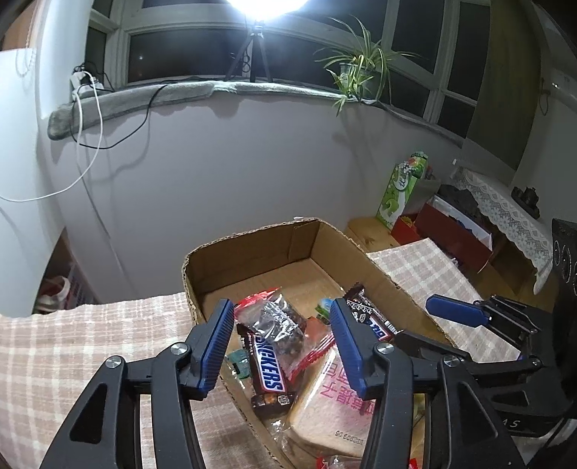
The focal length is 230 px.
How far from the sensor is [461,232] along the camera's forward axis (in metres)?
0.601

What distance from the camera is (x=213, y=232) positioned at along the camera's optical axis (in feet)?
2.140

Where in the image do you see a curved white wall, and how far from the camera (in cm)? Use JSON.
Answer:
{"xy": [230, 163], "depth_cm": 54.8}

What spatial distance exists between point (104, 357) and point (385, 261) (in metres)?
0.371

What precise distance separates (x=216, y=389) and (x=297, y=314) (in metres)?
0.097

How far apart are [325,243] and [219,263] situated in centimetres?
12.2

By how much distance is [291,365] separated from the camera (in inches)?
6.00

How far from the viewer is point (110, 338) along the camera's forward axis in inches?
6.39

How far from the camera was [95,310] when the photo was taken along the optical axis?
17.9cm

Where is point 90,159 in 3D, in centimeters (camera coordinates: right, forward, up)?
(-46.2, 37.7, 18.4)

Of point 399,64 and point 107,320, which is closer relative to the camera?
point 107,320

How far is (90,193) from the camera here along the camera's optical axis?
0.420 m

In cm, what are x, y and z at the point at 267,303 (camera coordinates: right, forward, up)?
(-1.6, 17.4, -5.3)

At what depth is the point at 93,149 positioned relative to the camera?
0.366m

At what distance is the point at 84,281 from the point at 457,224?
1232 mm

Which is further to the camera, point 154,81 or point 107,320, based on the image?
point 154,81

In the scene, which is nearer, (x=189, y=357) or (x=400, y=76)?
(x=189, y=357)

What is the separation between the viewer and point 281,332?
16.0cm
